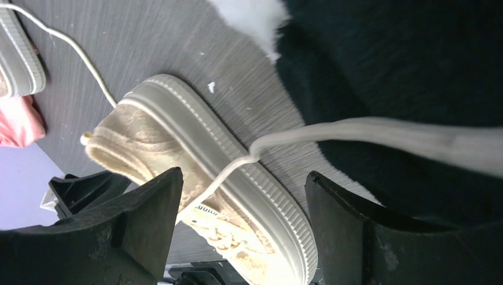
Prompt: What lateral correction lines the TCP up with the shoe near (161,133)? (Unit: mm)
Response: Close to 63mm left.

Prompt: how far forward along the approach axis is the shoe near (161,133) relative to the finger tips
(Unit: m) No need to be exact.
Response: The shoe near (161,133): 0.05m.

